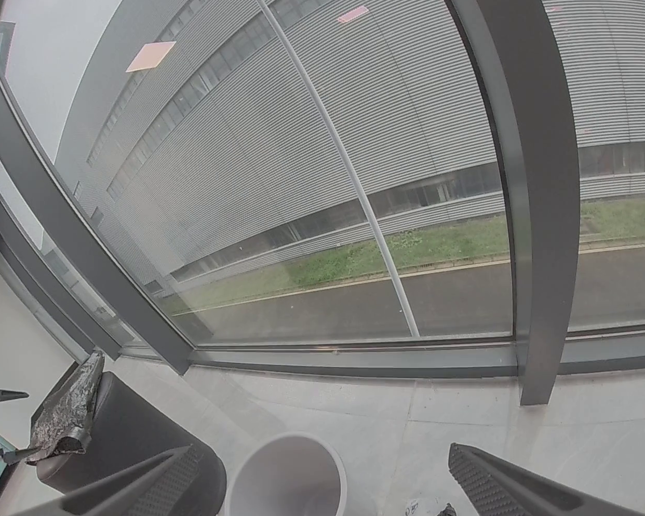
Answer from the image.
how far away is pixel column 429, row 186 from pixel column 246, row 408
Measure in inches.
33.6 inches
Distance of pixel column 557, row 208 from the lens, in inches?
10.0 inches
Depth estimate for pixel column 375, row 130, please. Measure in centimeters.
45.3 centimeters
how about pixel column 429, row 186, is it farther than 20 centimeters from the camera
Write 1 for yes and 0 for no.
1
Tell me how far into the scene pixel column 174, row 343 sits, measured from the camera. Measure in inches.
45.1 inches
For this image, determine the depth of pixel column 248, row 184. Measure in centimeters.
60.3 centimeters
